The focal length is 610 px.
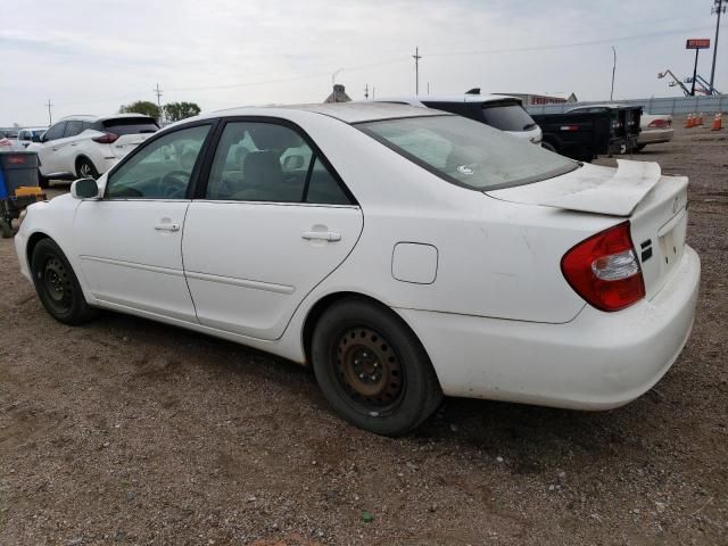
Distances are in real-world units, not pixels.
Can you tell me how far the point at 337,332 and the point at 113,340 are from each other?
218 cm

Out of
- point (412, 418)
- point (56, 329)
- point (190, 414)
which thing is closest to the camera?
point (412, 418)

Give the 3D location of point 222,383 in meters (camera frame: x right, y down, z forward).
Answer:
(-0.84, 0.65, 3.58)

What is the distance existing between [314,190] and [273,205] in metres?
0.26

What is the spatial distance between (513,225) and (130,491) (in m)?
1.95

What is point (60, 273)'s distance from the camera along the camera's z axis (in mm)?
4473

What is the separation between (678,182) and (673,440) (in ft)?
4.08

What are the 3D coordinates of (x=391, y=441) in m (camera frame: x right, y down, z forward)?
(0.13, 0.80, 2.88)

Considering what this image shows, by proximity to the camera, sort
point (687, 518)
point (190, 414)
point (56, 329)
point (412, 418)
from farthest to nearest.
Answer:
point (56, 329) → point (190, 414) → point (412, 418) → point (687, 518)

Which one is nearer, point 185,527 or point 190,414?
point 185,527

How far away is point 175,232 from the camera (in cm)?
348

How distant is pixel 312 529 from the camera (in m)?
2.33

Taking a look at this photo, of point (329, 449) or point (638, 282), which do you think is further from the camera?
point (329, 449)

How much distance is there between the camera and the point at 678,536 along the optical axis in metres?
2.20

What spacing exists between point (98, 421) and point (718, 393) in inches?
129

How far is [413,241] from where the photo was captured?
2.55 metres

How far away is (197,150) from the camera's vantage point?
355 centimetres

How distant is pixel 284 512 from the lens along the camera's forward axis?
244cm

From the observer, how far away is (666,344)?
2.40 m

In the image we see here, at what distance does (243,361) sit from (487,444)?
1719 millimetres

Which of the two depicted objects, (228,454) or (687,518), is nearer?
(687,518)

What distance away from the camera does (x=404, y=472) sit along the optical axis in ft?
8.71

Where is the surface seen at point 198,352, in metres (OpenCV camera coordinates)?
(-1.11, 0.53, 4.06)
